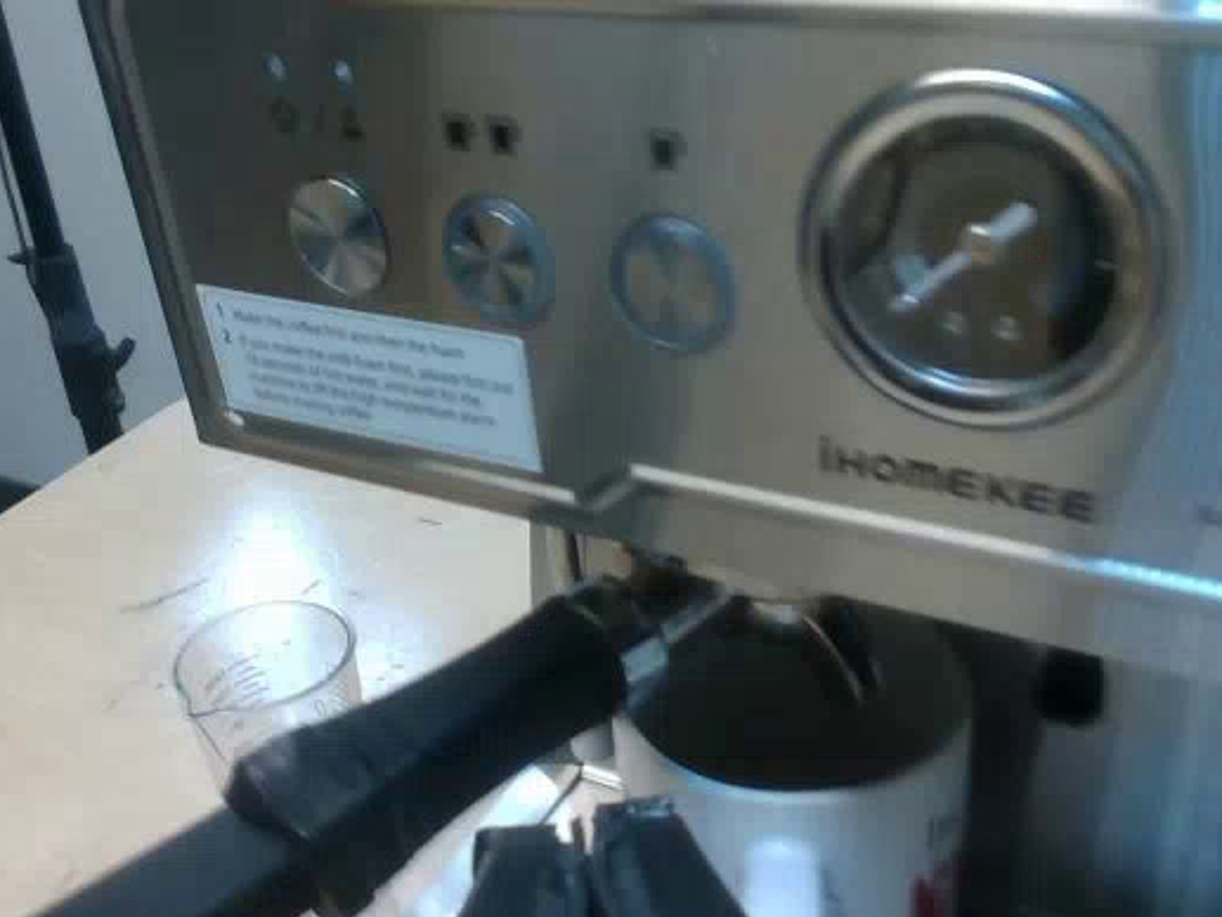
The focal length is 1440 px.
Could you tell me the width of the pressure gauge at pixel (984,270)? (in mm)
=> 45 millimetres
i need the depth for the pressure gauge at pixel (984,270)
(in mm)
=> 189 millimetres
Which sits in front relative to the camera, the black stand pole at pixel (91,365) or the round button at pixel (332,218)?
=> the round button
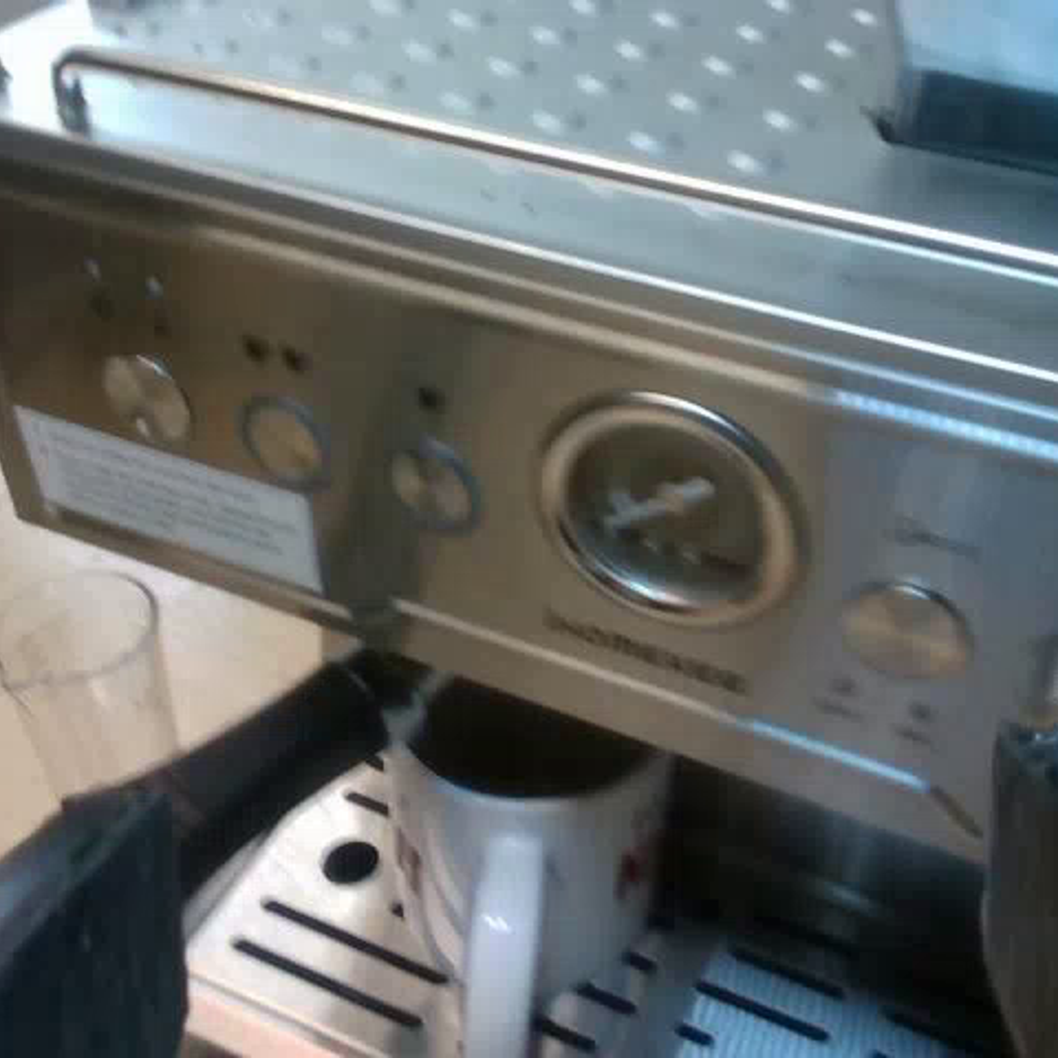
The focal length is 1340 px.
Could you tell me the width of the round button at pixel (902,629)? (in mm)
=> 20 millimetres
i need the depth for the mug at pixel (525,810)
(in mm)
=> 342 millimetres
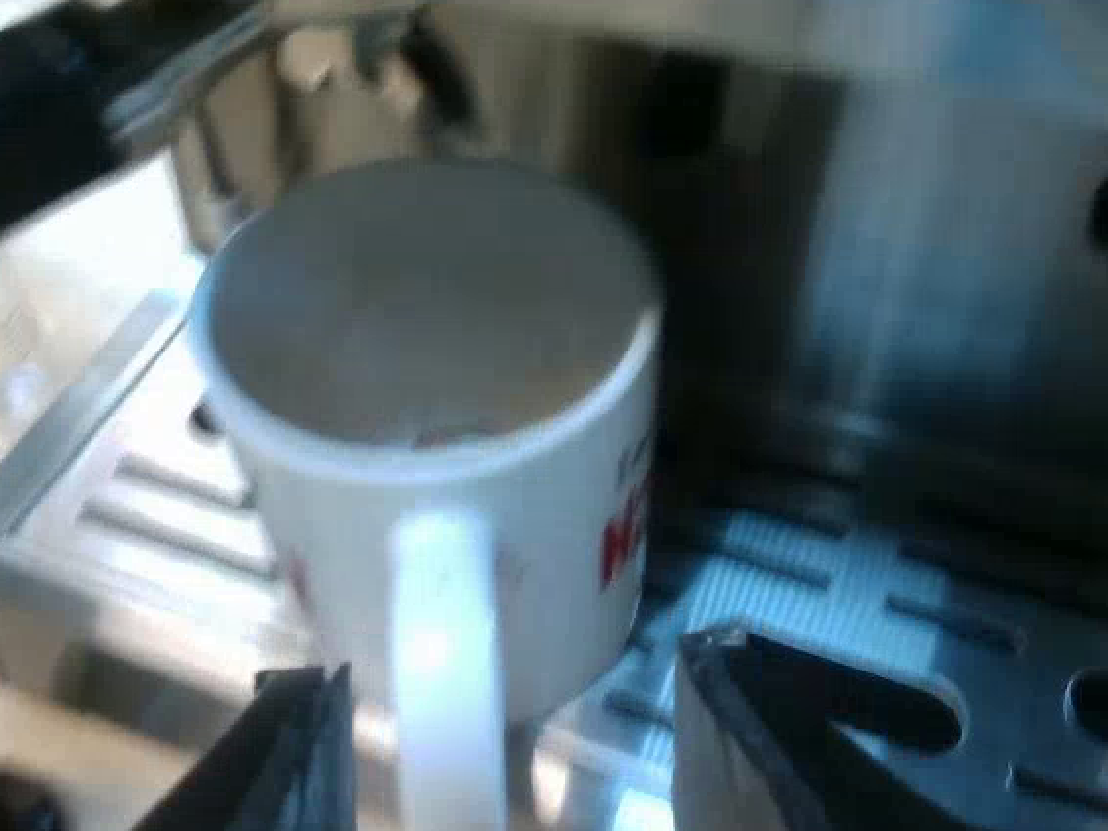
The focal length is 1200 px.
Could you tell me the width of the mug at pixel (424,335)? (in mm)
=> 75 millimetres
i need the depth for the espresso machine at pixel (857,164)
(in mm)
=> 251 millimetres
